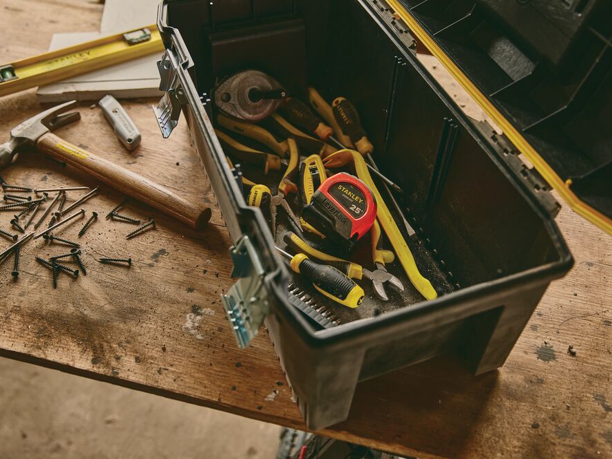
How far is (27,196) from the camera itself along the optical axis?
115 cm

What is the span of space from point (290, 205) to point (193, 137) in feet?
0.81

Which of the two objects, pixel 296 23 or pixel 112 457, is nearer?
pixel 296 23

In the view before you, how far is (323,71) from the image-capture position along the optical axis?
1.39 metres

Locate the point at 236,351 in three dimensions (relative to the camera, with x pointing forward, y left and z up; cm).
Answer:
(93, 11, -20)

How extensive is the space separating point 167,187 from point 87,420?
38.1 inches

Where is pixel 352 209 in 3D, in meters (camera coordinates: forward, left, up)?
(1.04, -0.08, 0.04)

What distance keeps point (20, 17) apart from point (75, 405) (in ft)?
3.75

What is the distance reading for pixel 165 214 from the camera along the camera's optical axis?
3.68ft

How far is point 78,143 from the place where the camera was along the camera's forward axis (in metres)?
1.25

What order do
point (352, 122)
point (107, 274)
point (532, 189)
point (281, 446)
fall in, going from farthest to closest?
point (281, 446), point (352, 122), point (107, 274), point (532, 189)

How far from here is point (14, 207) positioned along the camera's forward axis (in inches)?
44.2

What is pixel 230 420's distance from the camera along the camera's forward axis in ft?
5.89

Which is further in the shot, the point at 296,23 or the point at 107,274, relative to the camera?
the point at 296,23

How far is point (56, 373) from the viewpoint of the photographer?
1.85 meters

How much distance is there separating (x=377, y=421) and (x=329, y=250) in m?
0.33

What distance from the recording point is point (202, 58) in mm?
1279

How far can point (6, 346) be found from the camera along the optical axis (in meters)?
0.92

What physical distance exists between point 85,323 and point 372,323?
539 mm

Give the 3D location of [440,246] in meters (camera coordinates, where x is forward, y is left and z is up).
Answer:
(1.07, -0.25, -0.03)

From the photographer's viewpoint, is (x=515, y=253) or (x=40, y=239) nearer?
(x=515, y=253)

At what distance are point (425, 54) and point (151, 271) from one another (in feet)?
3.06

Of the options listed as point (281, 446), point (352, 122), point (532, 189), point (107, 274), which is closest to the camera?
point (532, 189)
